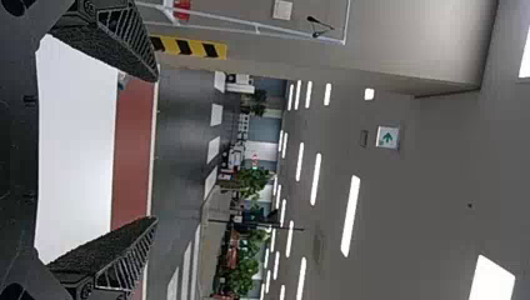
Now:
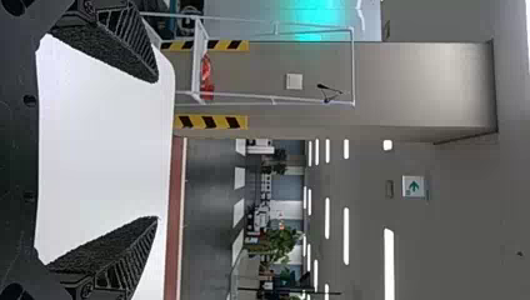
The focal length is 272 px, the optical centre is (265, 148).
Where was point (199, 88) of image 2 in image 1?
[172, 3]
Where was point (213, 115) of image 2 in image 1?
[188, 39]
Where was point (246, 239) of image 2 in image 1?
[220, 175]
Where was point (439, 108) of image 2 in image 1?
[430, 58]
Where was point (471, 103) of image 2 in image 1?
[463, 56]
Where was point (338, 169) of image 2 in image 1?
[316, 115]
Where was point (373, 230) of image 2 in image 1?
[342, 176]
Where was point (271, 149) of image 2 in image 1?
[252, 88]
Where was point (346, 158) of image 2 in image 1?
[326, 104]
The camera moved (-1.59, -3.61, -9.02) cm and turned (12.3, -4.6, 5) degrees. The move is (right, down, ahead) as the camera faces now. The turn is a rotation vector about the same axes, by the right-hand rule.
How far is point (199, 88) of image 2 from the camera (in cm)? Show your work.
Same point in image 1: (172, 3)
Lens distortion: small
Corrected for the turn = (172, 3) rotated by (-12.3, 4.6, -5) degrees = (194, 80)
Disparity in y = 80 − 88 = -8 px, too small to triangulate
Depth by eye ≈ 188.1 cm
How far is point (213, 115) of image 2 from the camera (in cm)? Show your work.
Same point in image 1: (188, 39)
Lens distortion: small
Corrected for the turn = (188, 39) rotated by (-12.3, 4.6, -5) degrees = (209, 109)
Disparity in y = 109 − 115 = -6 px, too small to triangulate
Depth by eye ≈ 212.7 cm
